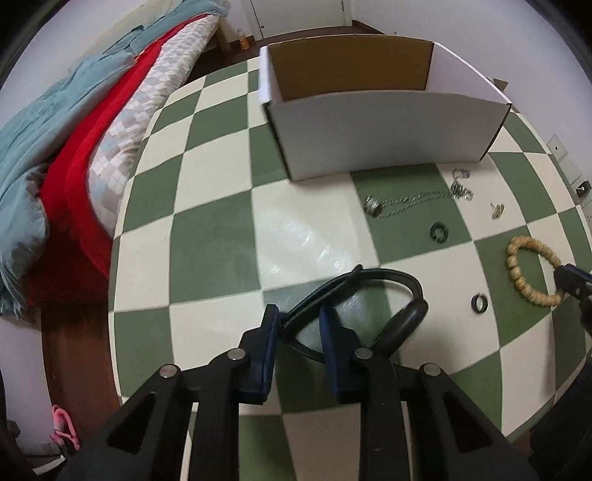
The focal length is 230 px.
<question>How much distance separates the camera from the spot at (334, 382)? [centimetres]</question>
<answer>About 6.8 cm.</answer>
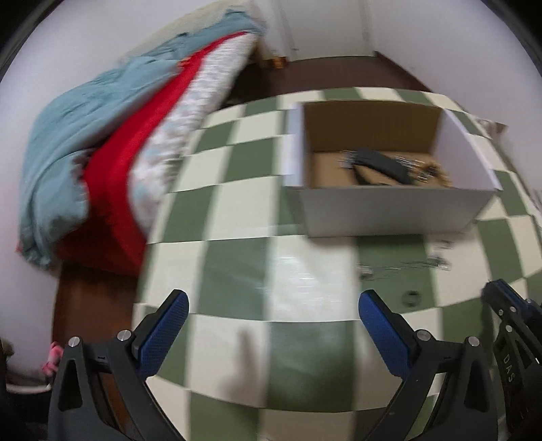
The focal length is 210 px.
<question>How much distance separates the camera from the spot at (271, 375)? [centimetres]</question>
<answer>About 14.1 cm.</answer>
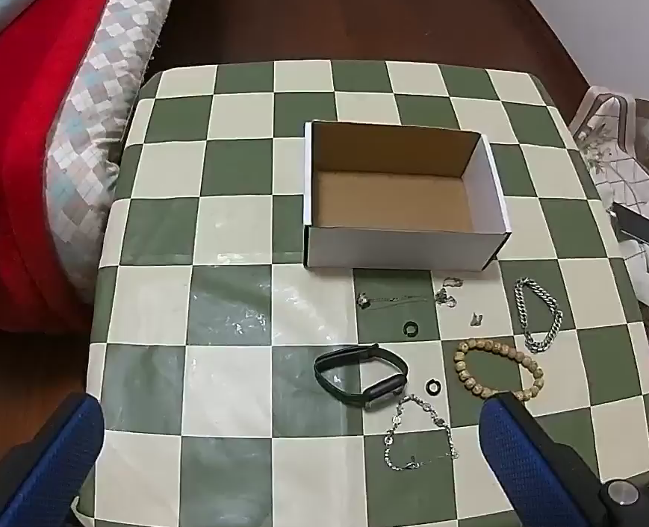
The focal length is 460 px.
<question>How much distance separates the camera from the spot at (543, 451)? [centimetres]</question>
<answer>About 8.3 cm.</answer>
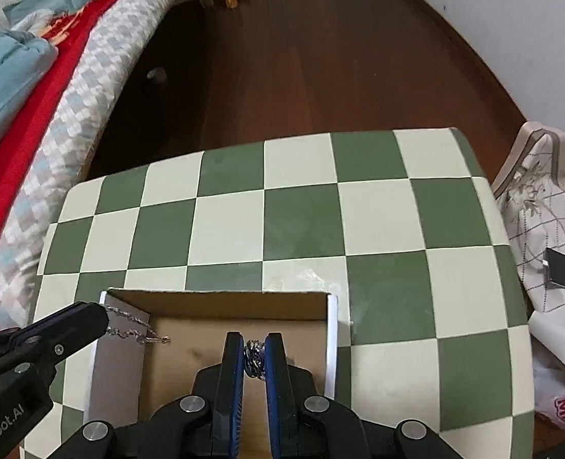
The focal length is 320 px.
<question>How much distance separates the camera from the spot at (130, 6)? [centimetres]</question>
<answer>About 76.7 cm.</answer>
